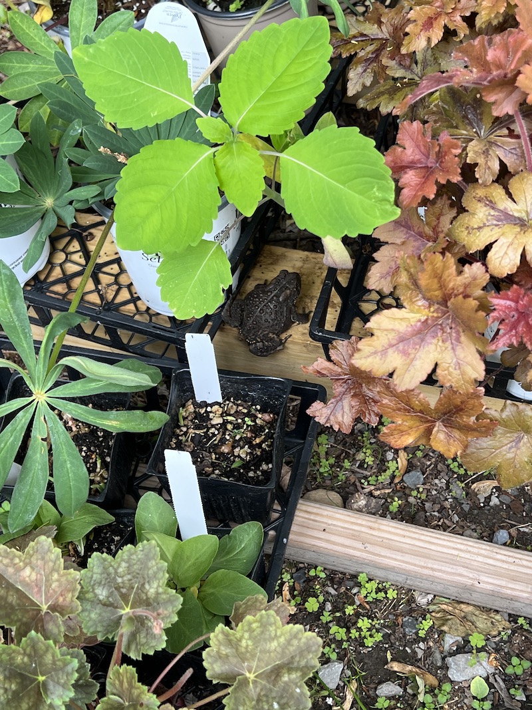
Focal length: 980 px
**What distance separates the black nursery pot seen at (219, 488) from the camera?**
78.4 cm

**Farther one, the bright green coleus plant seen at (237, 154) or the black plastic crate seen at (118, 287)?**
The black plastic crate

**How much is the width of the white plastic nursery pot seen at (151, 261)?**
11.1 cm

